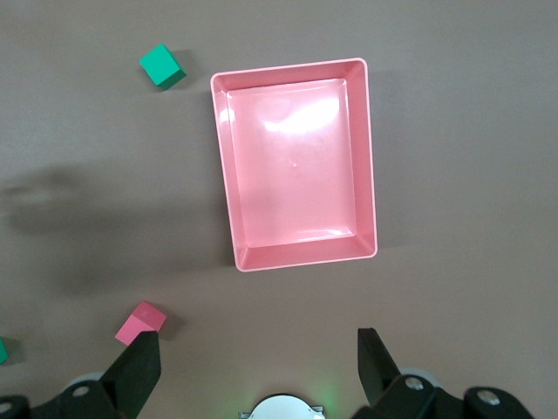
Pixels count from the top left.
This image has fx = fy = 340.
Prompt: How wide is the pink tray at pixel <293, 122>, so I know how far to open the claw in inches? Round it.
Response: 10 in

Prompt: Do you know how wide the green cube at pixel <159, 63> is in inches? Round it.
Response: 2 in

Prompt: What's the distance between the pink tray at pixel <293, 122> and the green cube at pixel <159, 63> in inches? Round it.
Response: 10 in

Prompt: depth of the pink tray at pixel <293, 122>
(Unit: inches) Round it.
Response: 24 in

